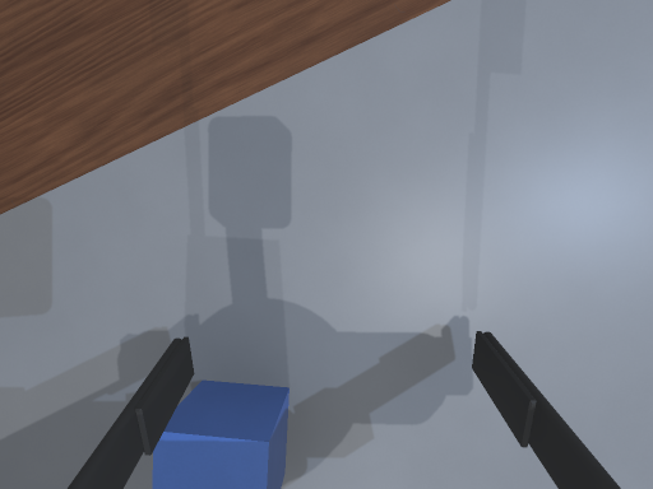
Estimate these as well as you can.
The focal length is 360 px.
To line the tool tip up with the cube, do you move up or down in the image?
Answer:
Down
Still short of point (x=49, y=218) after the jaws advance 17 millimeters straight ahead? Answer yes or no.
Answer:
Yes
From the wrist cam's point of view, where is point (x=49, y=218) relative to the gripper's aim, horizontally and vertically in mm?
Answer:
127 millimeters to the left, 44 millimeters up
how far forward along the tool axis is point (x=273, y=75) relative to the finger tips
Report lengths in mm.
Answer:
Around 47 millimeters
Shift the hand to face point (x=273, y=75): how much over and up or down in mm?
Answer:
24 millimeters to the left, 103 millimeters up
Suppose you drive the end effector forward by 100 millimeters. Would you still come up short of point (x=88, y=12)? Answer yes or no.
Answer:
No
